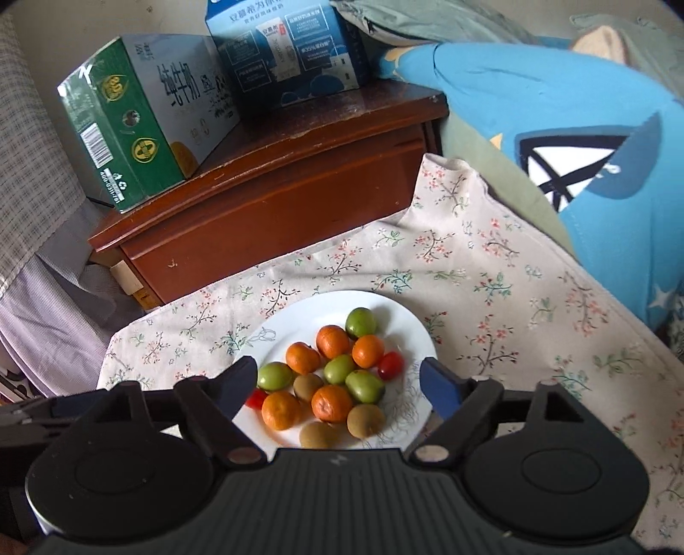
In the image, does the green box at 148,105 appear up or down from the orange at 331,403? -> up
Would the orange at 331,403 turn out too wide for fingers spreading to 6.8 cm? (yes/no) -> no
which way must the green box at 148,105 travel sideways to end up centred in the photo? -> right
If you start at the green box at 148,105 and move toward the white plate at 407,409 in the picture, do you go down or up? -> down
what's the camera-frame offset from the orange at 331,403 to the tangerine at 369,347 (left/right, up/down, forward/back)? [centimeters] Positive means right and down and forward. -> [3.2, -4.0, 3.1]
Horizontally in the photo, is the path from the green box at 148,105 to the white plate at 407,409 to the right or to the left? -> right
